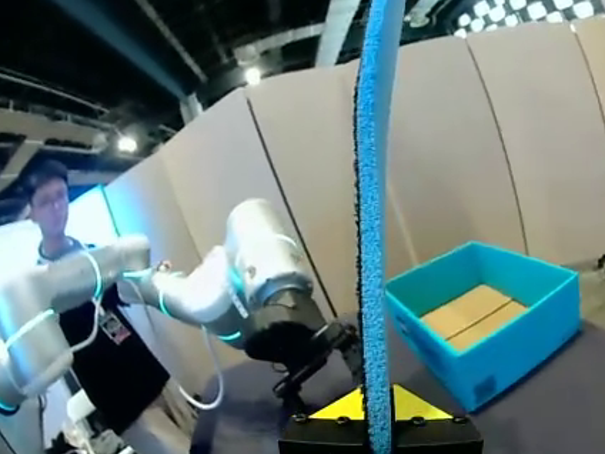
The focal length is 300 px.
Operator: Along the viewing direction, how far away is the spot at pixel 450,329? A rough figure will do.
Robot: About 62 centimeters from the camera.
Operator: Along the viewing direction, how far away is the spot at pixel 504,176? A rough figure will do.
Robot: About 163 centimeters from the camera.
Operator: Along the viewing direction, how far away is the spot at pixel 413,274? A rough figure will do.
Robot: About 72 centimeters from the camera.
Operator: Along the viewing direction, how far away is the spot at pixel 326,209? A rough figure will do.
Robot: About 175 centimeters from the camera.
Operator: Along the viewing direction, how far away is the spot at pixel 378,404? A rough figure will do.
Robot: About 7 centimeters from the camera.
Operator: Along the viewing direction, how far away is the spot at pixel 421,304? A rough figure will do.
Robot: About 73 centimeters from the camera.
